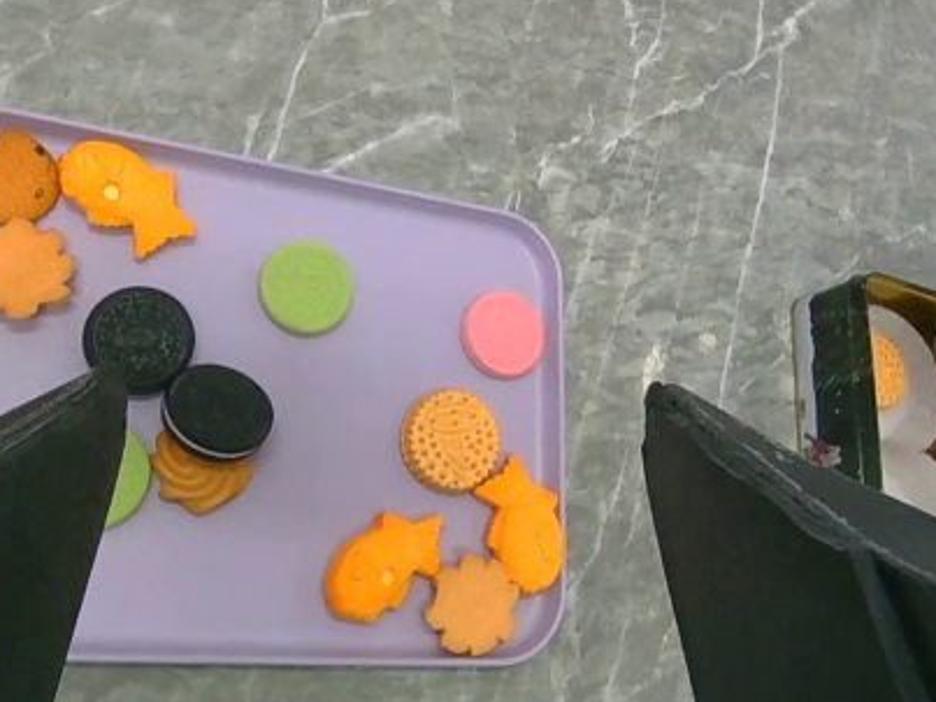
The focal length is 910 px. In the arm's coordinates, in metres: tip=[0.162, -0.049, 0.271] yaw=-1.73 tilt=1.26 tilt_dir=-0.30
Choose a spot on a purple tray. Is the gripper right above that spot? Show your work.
Purple tray: pixel (221, 586)
Where the gripper would land: (149, 525)
Offset right in the image ≈ 0.032 m
Offset up in the image ≈ -0.023 m
Image right, in the arm's axes = (cos(yaw), sin(yaw)) = (cos(-1.73), sin(-1.73)) = (-0.159, -0.987)
Image up, in the arm's axes = (-sin(yaw), cos(yaw)) = (0.987, -0.159)
Move = offset right × image right + offset up × image up = 0.032 × (-0.159, -0.987) + (-0.023) × (0.987, -0.159) = (-0.028, -0.028) m
New position = tip + move = (0.162, -0.049) + (-0.028, -0.028) = (0.134, -0.077) m
Distance to move = √((-0.028)² + (-0.028)²) = 0.040 m
Lined up (within 0.02 m)? 0.040 ≥ 0.02, so no
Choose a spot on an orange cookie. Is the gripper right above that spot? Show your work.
Orange cookie: pixel (5, 168)
Where the gripper would land: (149, 525)
Offset right in the image ≈ -0.078 m
Offset up in the image ≈ 0.143 m
Image right, in the arm's axes = (cos(yaw), sin(yaw)) = (cos(-1.73), sin(-1.73)) = (-0.159, -0.987)
Image up, in the arm's axes = (-sin(yaw), cos(yaw)) = (0.987, -0.159)
Move = offset right × image right + offset up × image up = -0.078 × (-0.159, -0.987) + 0.143 × (0.987, -0.159) = (0.154, 0.054) m
New position = tip + move = (0.162, -0.049) + (0.154, 0.054) = (0.316, 0.005) m
Distance to move = √(0.154² + 0.054²) = 0.163 m
Lined up (within 0.02 m)? 0.163 ≥ 0.02, so no
